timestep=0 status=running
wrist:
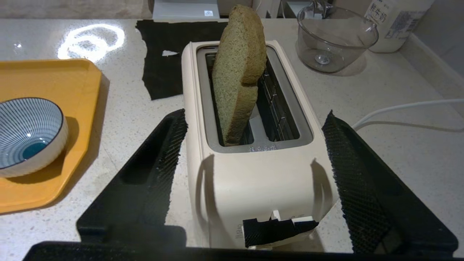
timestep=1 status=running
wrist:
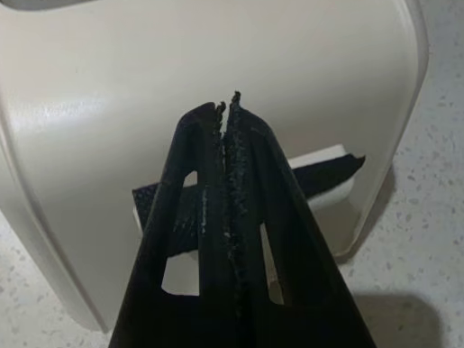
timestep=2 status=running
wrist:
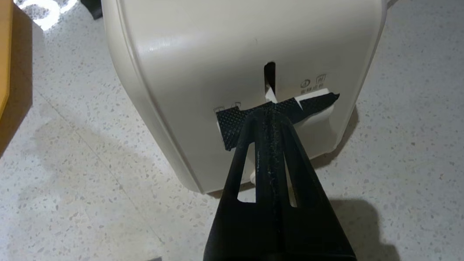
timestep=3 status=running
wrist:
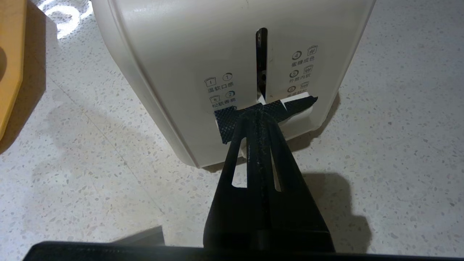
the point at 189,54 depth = 0.095 m
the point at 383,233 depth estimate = 0.192 m
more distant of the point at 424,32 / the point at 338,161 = the point at 424,32
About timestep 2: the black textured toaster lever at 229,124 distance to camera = 0.131 m
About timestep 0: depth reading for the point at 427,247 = 0.063 m
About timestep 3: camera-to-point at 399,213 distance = 0.198 m
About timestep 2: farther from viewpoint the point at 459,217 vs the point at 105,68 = the point at 105,68
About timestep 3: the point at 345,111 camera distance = 0.247 m
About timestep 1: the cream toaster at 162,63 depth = 0.138 m
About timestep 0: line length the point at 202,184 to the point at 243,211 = 0.033 m
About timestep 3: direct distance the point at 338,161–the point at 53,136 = 0.285 m
